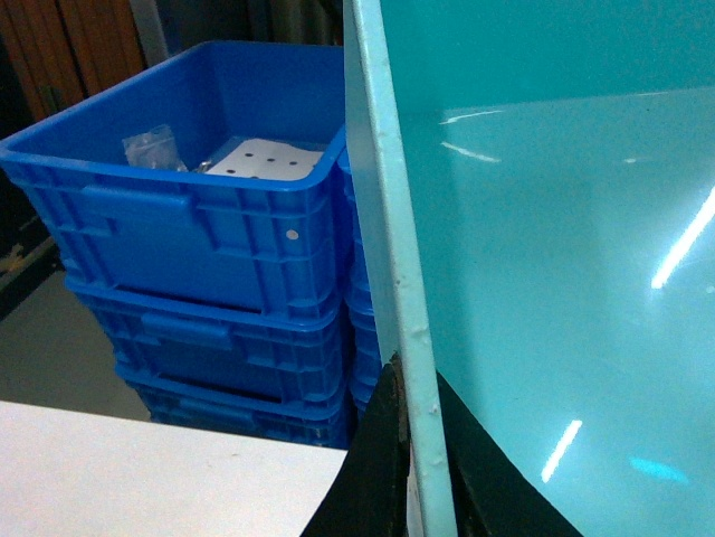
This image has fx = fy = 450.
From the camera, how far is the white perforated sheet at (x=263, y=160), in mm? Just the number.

778

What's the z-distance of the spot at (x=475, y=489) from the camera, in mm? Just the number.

65

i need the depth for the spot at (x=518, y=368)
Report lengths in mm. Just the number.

161

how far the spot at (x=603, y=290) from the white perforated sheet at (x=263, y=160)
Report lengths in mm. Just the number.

696

